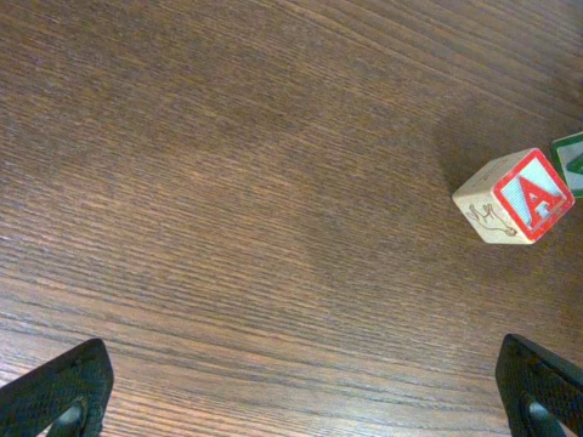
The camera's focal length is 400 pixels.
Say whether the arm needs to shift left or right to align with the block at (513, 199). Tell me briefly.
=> That's right.
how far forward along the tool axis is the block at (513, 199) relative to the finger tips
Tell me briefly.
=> Approx. 7.7 cm.
